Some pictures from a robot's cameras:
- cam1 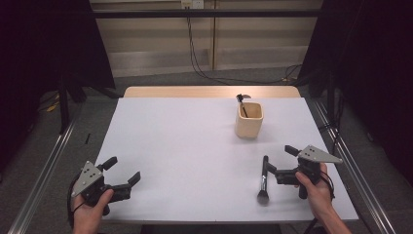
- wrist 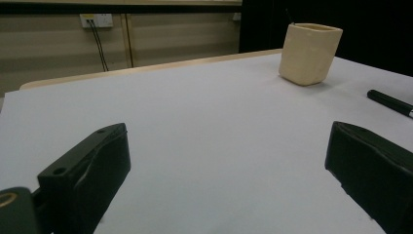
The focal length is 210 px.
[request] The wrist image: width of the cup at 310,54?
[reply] 3.9 inches
